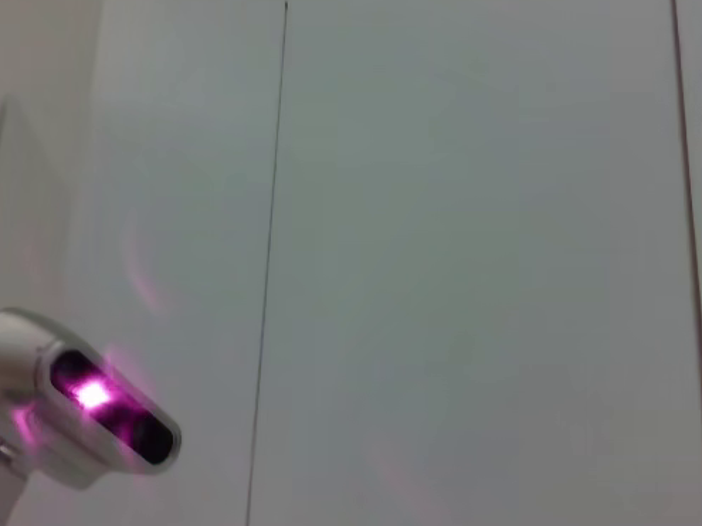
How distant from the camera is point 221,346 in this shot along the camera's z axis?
0.78 m

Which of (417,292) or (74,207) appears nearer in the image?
(417,292)

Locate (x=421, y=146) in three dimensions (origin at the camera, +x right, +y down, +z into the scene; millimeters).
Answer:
(55, -90, 663)

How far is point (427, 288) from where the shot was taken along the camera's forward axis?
629 mm

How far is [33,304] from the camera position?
3.534 feet

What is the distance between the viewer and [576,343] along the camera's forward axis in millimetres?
537

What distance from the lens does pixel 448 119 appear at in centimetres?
64.9

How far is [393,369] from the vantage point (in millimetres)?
635

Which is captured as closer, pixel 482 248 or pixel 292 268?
pixel 482 248

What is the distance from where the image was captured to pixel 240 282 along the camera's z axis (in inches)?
30.91

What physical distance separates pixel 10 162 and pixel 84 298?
37.6 centimetres

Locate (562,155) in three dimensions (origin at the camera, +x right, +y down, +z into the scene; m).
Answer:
(0.141, -0.072, 0.573)

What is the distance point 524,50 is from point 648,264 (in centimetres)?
19.0

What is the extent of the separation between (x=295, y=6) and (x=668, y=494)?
0.55 meters

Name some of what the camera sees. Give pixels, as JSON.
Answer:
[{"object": "magenta light", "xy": [82, 400]}]

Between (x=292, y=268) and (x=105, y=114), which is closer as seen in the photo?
(x=292, y=268)

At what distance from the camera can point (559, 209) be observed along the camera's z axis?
56.6 cm

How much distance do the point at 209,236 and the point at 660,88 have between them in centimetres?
45.4
